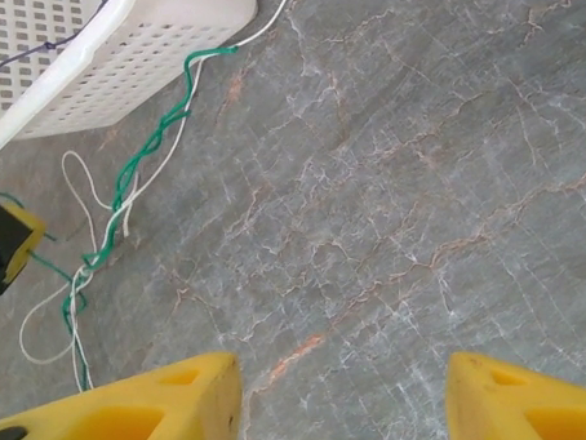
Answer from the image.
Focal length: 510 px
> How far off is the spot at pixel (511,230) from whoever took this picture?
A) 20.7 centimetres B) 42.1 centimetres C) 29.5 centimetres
A
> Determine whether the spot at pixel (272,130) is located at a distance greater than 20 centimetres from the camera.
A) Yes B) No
A
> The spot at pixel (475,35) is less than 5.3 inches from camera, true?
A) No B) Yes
A
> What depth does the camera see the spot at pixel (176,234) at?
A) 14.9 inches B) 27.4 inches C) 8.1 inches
A
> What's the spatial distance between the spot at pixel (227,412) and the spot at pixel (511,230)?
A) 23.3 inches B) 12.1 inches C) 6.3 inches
C
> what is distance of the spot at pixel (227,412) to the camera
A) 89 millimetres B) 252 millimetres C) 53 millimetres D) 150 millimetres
A
